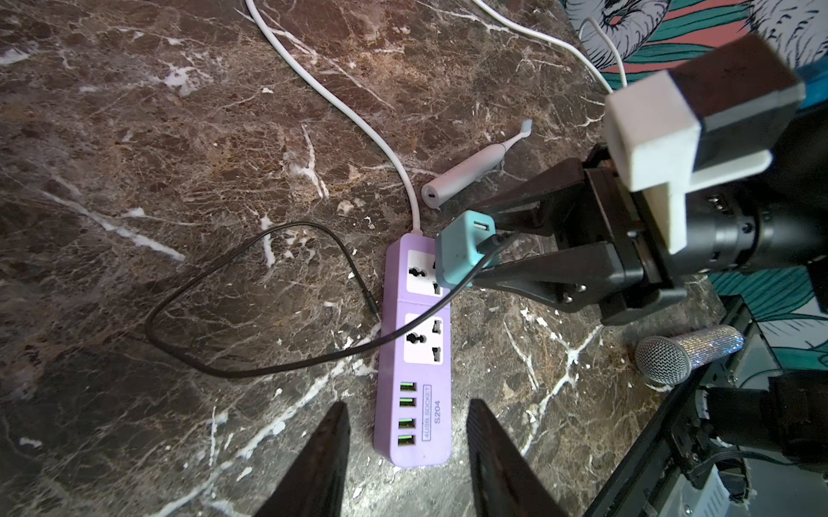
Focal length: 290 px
Along the gripper's pointing direction, the purple power strip at pixel (x=418, y=340) lies ahead of the fingertips by 106 millimetres.
From the end effector fingertips to the electric toothbrush at pixel (x=471, y=167) it is 269 millimetres.
To be level with the teal USB adapter at pixel (x=462, y=250), the gripper must still advance 109 millimetres.
The alignment correction needed for the teal USB adapter at pixel (x=462, y=250) in the gripper's own frame is 36 millimetres right and 2 millimetres up.
Compared with the fingertips, the purple power strip at pixel (x=418, y=340) sits off to the side by 9 millimetres right.
